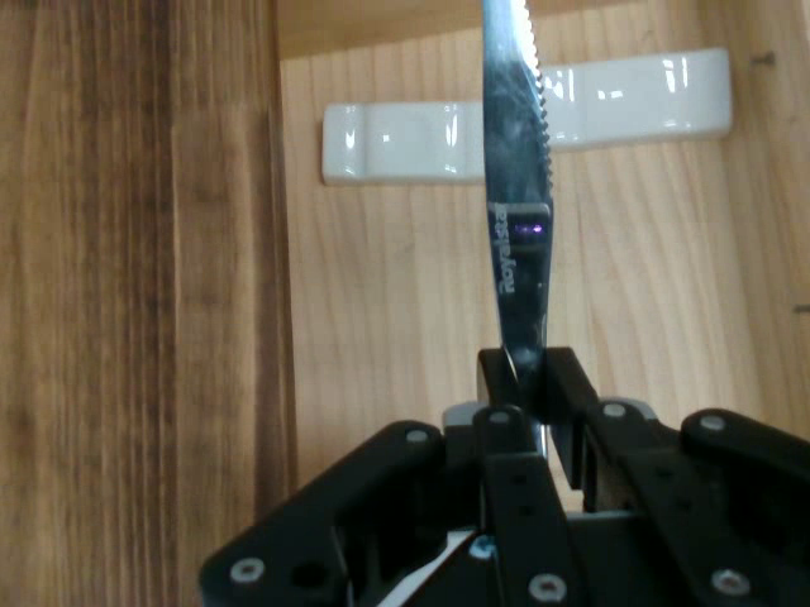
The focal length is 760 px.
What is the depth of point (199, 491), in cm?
33.0
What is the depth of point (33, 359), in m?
0.354
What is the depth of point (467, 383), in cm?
42.9
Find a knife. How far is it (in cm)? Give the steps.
Location: (518, 190)
Endpoints: (487, 199), (551, 196)
Size in pixels = √((551 − 487)² + (199 − 196)²) = 64 px
True size ≈ 1.5 cm
Depth = focal length × true size / size in pixels = 760 × 1.5 / 64 = 17.8 cm
